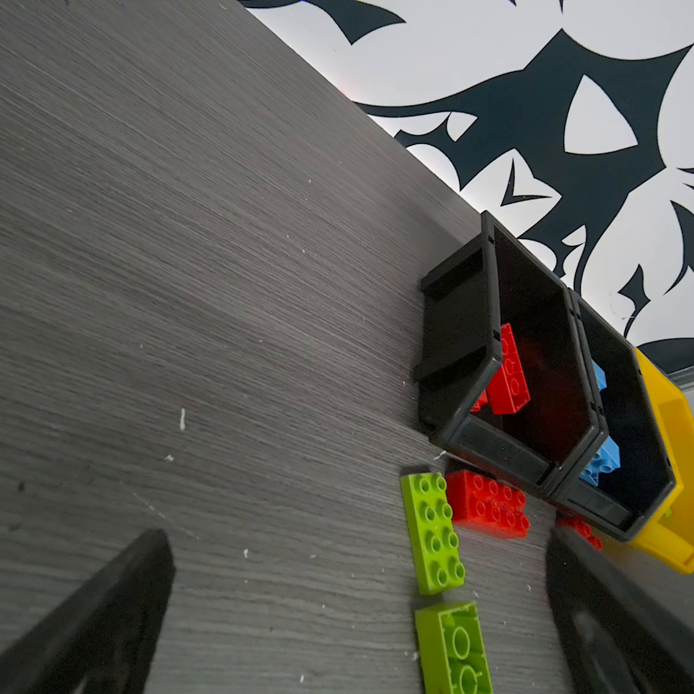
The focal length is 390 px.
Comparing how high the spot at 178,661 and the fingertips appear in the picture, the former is lower.
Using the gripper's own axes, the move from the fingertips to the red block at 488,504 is 9.7 cm to the right, 13.6 cm down and 13.0 cm forward.
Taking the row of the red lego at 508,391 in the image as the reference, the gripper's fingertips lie below it.
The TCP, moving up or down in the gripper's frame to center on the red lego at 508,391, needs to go 8.9 cm down.
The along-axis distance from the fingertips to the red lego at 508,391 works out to 19.2 cm.
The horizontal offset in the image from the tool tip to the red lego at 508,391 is 12.5 cm to the right.
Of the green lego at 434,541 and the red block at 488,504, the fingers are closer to the green lego.
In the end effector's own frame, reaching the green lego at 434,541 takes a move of 5.3 cm to the right, 13.1 cm down and 10.1 cm forward.
